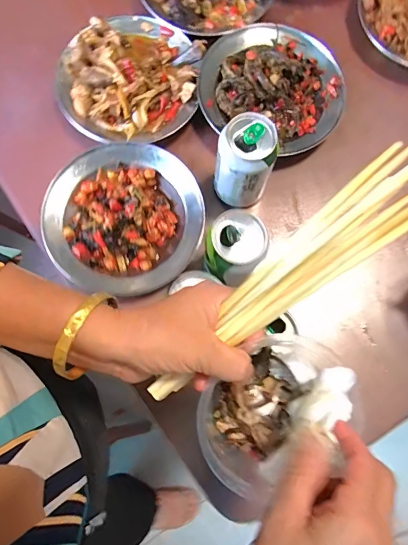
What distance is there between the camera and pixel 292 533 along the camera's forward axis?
21.3 centimetres

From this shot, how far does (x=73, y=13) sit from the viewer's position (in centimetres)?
71.6

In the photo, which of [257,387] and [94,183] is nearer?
[257,387]

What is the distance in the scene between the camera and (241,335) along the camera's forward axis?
10.97 inches

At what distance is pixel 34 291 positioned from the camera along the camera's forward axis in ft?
0.858

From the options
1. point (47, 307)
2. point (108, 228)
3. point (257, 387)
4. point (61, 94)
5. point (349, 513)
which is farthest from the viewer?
point (61, 94)

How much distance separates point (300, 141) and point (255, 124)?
0.134 metres

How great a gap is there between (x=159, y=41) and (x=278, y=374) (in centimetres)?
48.2

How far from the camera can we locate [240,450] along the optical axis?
31.6cm

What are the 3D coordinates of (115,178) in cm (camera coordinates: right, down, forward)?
(-11.3, -11.9, 50.9)

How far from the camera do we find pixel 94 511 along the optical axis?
0.355 metres

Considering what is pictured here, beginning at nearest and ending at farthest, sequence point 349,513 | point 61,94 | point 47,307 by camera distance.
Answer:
point 349,513
point 47,307
point 61,94

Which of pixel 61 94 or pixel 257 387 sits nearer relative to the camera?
pixel 257 387

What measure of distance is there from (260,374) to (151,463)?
0.951 meters

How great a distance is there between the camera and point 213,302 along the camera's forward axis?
0.274m

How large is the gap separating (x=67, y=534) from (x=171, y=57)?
0.543 metres

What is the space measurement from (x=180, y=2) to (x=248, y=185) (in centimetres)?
28.2

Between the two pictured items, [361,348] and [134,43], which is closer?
[361,348]

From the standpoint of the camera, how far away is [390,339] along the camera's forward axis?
0.487m

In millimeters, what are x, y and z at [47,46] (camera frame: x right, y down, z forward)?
(-295, -425, 760)

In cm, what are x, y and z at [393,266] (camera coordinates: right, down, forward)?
(24.0, -0.7, 50.4)

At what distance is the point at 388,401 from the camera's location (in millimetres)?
465

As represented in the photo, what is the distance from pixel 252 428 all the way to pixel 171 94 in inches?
16.76
